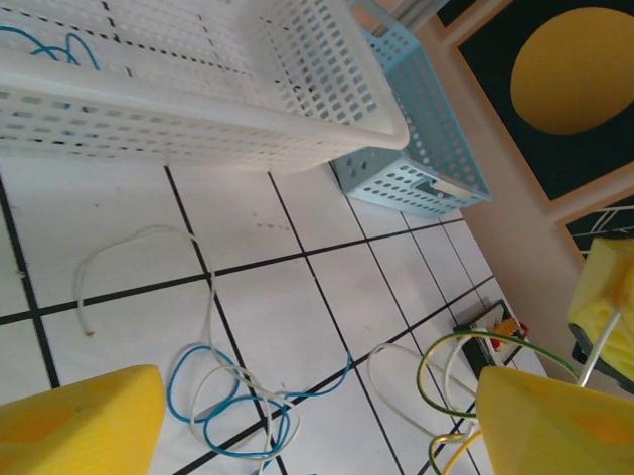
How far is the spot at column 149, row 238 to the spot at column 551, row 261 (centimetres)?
distance from the spot at column 149, row 238 to the spot at column 551, row 261 is roughly 61.4 centimetres
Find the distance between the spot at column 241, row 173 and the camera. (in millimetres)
The spot at column 241, row 173 appears at a camera distance of 333 millimetres.
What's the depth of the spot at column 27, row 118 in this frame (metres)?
The camera sees the spot at column 27, row 118 at a depth of 0.170 metres.
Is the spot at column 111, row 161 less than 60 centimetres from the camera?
Yes
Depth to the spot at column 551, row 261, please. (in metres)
The spot at column 551, row 261 has a depth from the camera of 0.631 metres.
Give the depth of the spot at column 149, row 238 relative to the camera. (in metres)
The spot at column 149, row 238 sits 0.249 metres from the camera.
